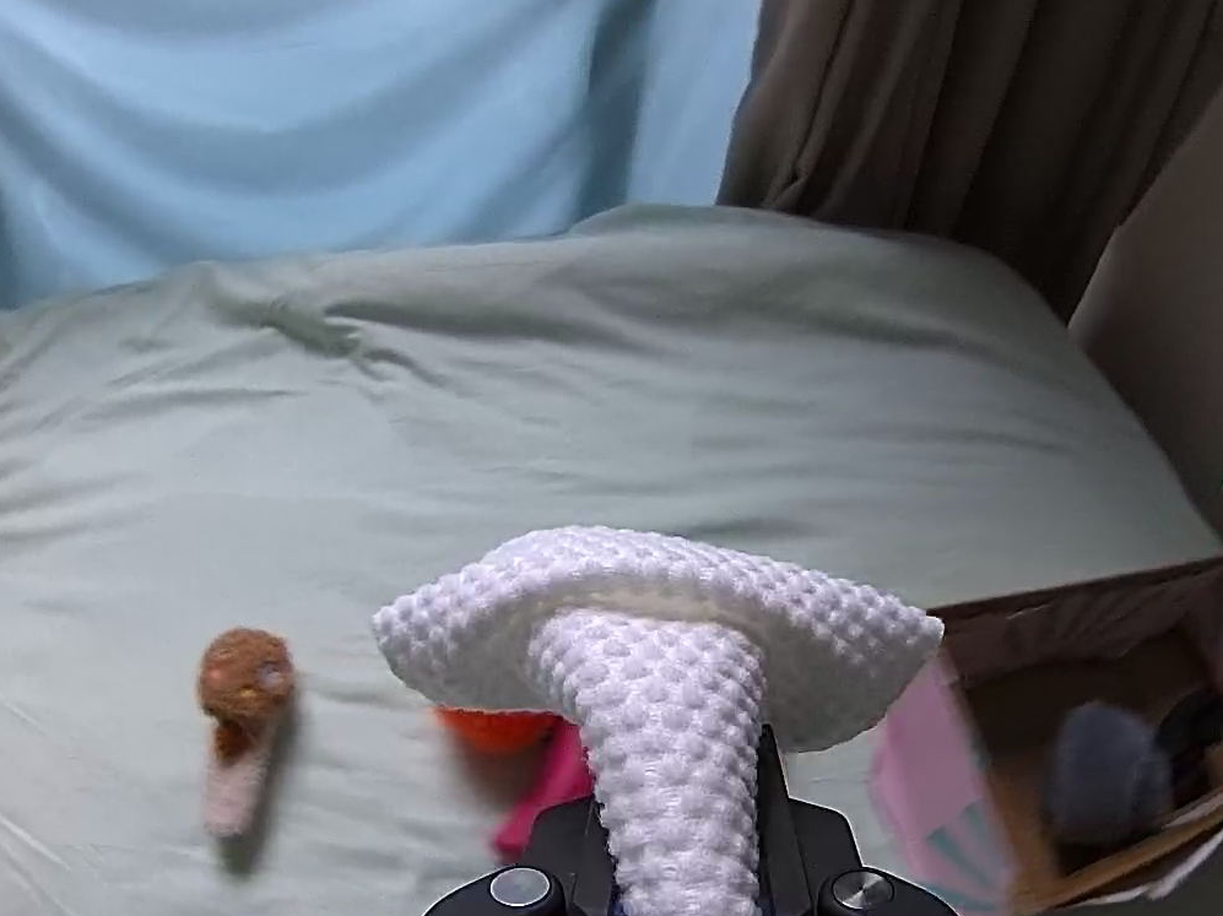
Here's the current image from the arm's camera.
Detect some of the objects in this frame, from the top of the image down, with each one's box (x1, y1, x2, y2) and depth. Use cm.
1. brown plush toy: [197, 629, 296, 839]; 36.0 cm
2. dark gray fuzzy object: [1043, 701, 1171, 849]; 38.0 cm
3. orange ball: [437, 708, 562, 755]; 38.5 cm
4. pink fabric object: [493, 722, 592, 864]; 37.2 cm

